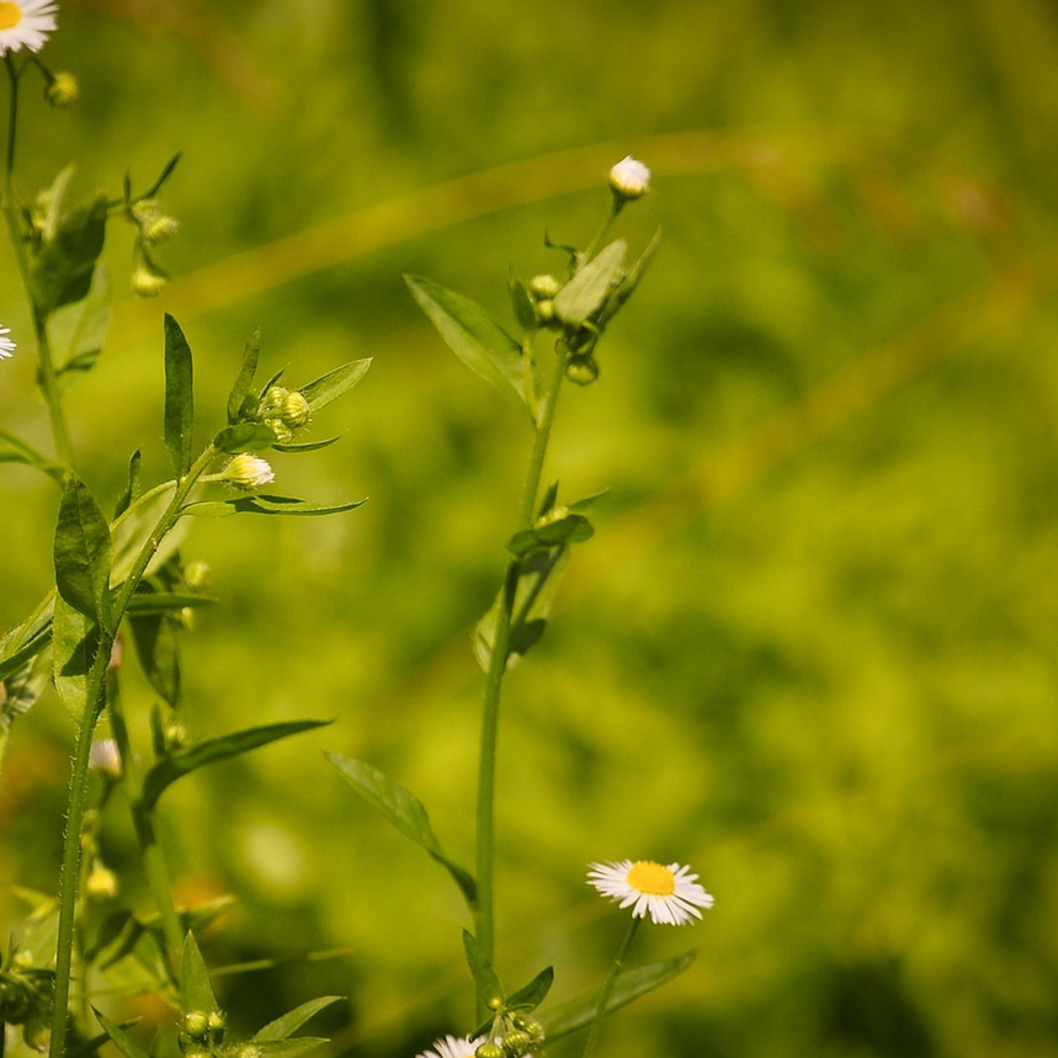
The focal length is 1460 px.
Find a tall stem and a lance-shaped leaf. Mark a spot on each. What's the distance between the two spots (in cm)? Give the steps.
Tall stem: pixel (498, 674), depth ~ 18.9 cm
Lance-shaped leaf: pixel (216, 755), depth ~ 19.7 cm
Gap across the image ~ 3.9 cm
Depth gap = 19.7 - 18.9 = 0.8 cm
Total distance = sqrt(gap across the image**2 + depth gap**2) = sqrt(3.9**2 + 0.8**2) = 4.0 cm
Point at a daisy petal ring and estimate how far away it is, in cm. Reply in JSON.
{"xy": [652, 888], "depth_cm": 19.5}
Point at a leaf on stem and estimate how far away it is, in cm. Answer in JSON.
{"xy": [403, 815], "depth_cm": 20.0}
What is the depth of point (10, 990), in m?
0.191
